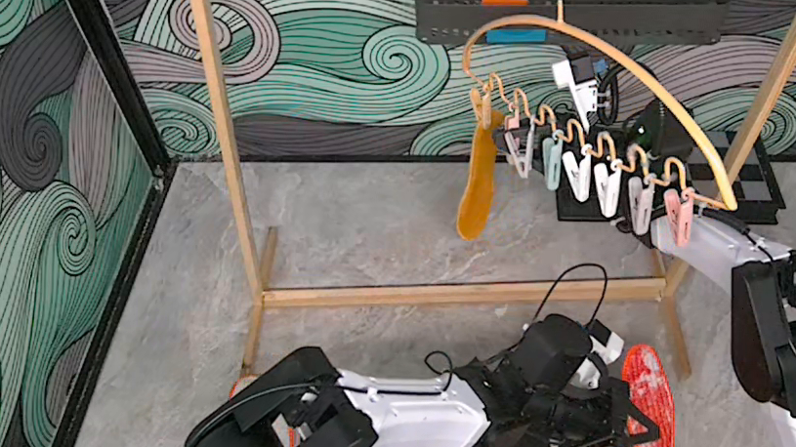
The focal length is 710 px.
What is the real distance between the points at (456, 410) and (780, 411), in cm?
28.7
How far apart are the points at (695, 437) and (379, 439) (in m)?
0.565
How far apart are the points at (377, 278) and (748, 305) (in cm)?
59.7
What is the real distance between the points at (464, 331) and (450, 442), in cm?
40.3
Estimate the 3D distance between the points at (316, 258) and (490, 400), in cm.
51.0
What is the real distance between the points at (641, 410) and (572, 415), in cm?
11.4
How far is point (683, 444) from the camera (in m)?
0.912
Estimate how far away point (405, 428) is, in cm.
56.1
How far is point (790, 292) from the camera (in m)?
0.668
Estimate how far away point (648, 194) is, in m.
0.697
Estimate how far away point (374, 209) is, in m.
1.174
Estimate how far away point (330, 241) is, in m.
1.128
